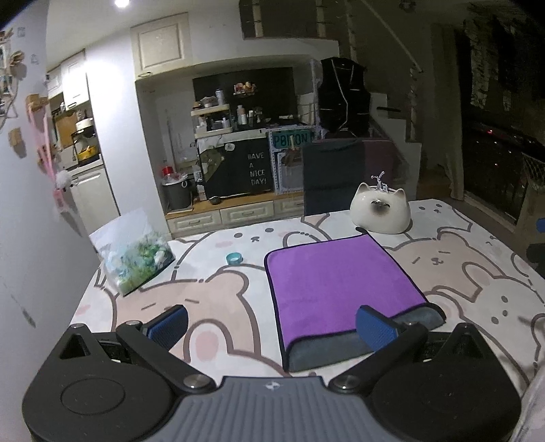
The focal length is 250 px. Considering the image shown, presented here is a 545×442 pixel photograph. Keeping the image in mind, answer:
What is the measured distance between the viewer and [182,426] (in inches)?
1.66

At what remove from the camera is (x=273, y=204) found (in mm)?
2284

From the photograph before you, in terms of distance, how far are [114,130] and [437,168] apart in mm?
3627

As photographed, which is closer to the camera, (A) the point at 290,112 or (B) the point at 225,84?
(B) the point at 225,84

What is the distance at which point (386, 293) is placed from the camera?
18.25 inches

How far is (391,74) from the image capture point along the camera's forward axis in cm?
178.8

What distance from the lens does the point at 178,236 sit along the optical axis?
2.30 meters

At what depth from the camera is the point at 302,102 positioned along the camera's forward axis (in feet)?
6.87

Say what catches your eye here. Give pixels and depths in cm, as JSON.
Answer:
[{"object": "small teal lid", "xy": [233, 258], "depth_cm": 60.9}, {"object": "bear-print tablecloth", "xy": [211, 296], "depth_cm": 51.3}, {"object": "purple towel", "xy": [336, 284], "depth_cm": 50.3}, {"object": "white cat-shaped ceramic", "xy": [380, 213], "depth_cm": 62.5}]

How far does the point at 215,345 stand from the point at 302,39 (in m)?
2.17

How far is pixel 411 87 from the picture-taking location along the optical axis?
1847 mm

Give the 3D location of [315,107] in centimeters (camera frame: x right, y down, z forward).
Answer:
(36.6, -117.8, 187.8)

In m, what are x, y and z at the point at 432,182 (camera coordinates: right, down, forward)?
(1.876, -0.774, 2.482)

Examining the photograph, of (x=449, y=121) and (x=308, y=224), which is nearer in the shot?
(x=308, y=224)

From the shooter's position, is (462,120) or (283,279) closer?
(283,279)

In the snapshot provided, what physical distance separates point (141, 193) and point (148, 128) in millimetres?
588

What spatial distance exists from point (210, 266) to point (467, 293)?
60.1cm

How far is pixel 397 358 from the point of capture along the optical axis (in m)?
0.07
